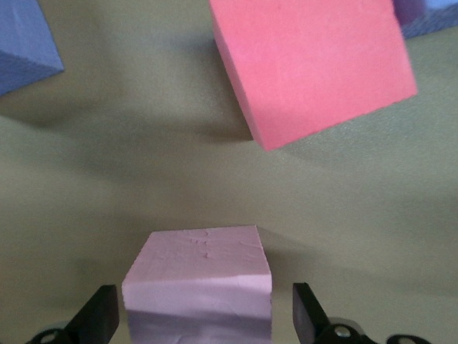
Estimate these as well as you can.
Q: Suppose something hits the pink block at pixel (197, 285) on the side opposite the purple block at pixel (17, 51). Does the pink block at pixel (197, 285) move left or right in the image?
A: Left
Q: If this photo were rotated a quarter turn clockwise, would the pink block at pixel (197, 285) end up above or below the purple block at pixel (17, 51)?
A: Below
